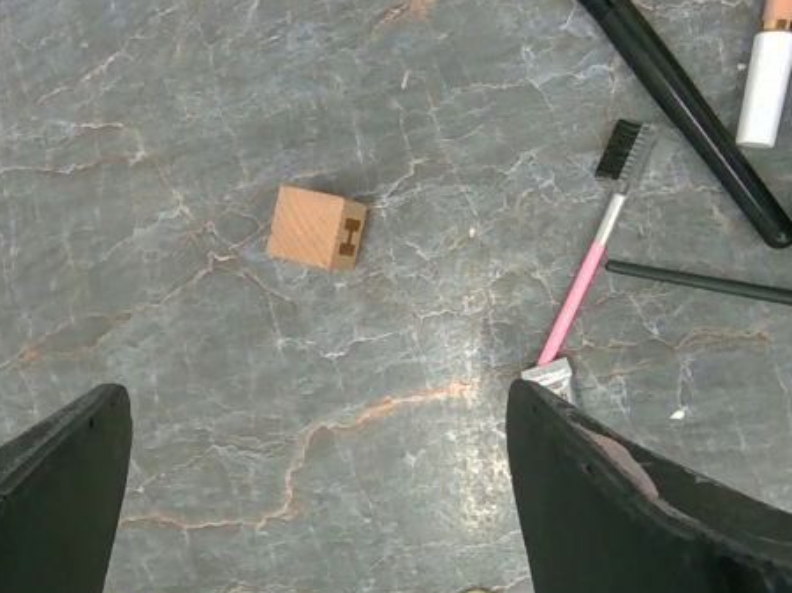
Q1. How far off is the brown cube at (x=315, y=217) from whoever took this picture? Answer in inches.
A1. Roughly 12.3 in.

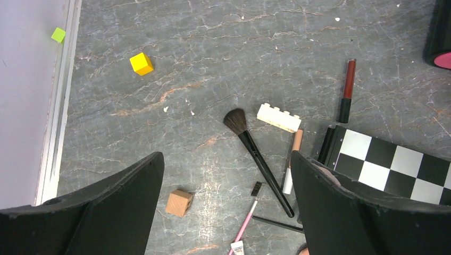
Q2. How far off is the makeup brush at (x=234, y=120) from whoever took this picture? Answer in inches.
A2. Roughly 14.3 in.

